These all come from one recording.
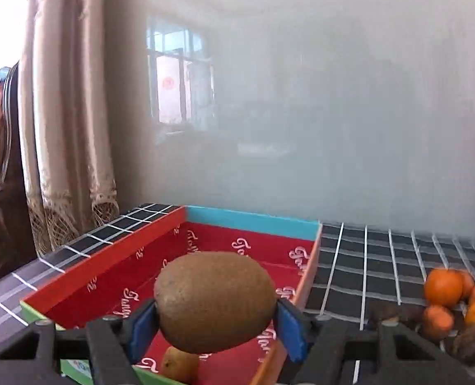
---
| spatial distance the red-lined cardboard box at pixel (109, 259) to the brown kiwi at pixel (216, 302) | 20.9 cm. |
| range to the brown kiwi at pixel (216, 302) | 10.0 cm. |
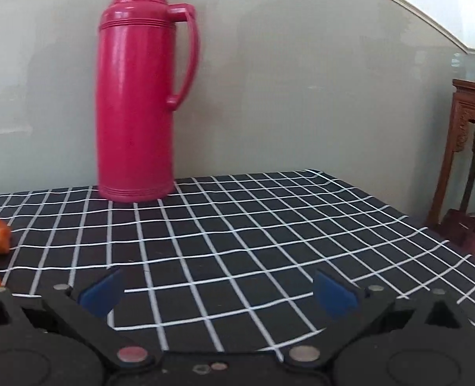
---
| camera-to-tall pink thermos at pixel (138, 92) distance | 39.4 cm. |
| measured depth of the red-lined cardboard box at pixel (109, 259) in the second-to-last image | 27.2 cm. |
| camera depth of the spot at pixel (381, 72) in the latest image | 70.5 cm. |
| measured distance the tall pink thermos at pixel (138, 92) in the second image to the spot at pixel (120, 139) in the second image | 7.6 cm. |
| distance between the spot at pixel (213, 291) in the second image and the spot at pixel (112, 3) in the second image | 44.4 cm. |
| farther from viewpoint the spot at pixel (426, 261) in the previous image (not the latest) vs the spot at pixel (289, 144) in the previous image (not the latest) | The spot at pixel (289, 144) in the previous image (not the latest). |
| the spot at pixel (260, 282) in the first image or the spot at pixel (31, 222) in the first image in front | The spot at pixel (260, 282) in the first image. |
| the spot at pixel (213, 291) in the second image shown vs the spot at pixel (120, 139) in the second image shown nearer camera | The spot at pixel (213, 291) in the second image shown. |
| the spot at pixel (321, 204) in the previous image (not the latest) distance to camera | 54.1 cm. |
